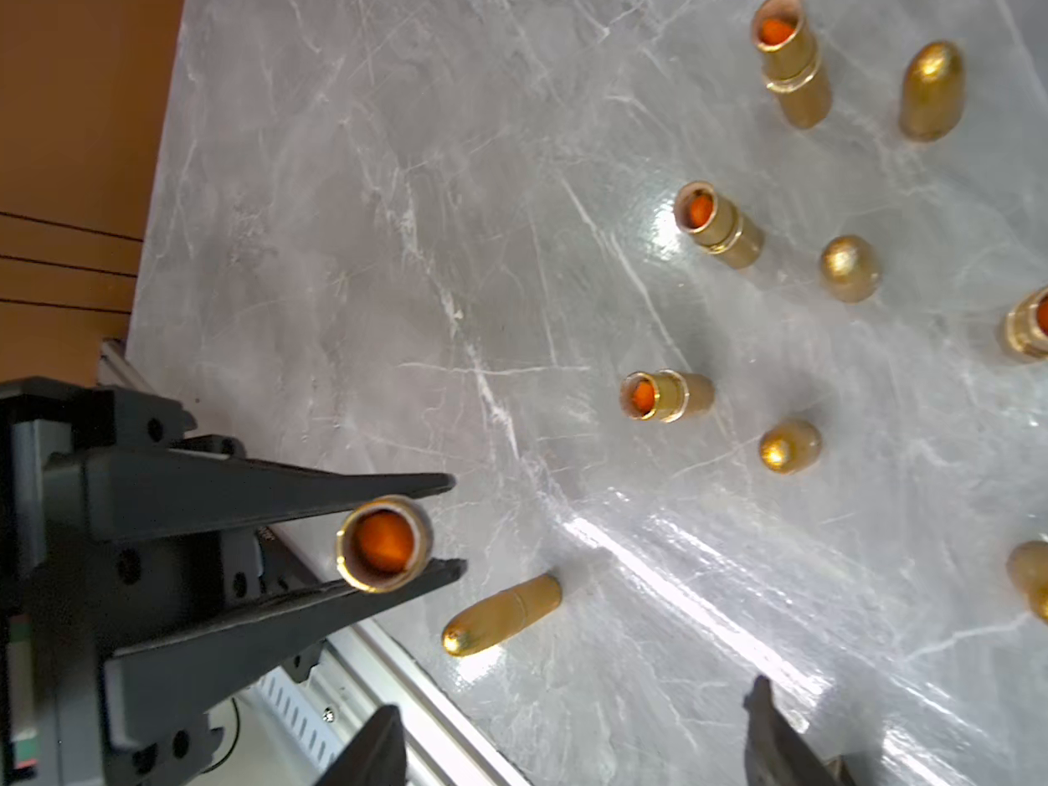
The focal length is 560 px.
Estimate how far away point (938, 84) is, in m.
0.174
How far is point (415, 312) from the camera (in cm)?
34.3
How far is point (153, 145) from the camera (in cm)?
53.7
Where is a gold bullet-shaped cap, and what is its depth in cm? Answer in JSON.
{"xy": [937, 75], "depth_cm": 17.2}
